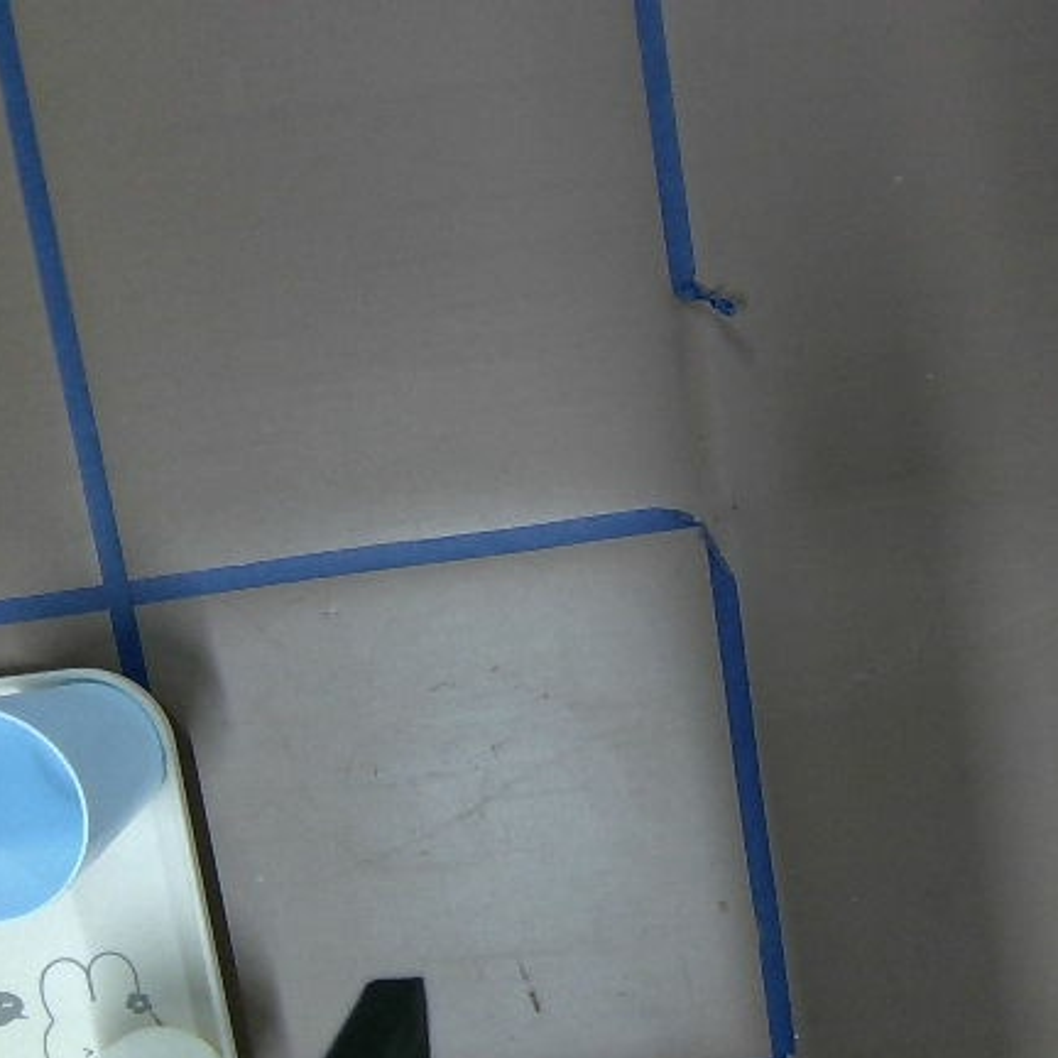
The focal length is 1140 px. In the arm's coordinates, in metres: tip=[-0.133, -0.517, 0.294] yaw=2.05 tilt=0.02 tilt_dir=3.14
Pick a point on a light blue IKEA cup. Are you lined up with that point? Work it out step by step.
Light blue IKEA cup: at (23, 782)
Going straight down, the gripper lands at: (725, 665)
Offset right in the image ~ -0.281 m
Offset up in the image ~ -0.039 m
Image right, in the arm's axes = (cos(yaw), sin(yaw)) = (cos(2.05), sin(2.05)) = (-0.461, 0.887)
Image up, in the arm's axes = (-sin(yaw), cos(yaw)) = (-0.887, -0.461)
Move = offset right * image right + offset up * image up = -0.281 * (-0.461, 0.887) + (-0.039) * (-0.887, -0.461) = (0.164, -0.231) m
New position = tip + move = (-0.133, -0.517) + (0.164, -0.231) = (0.031, -0.748) m
Distance to move = sqrt(0.164**2 + (-0.231)**2) = 0.283 m
Lined up (within 0.02 m)? 0.283 >= 0.02, so no
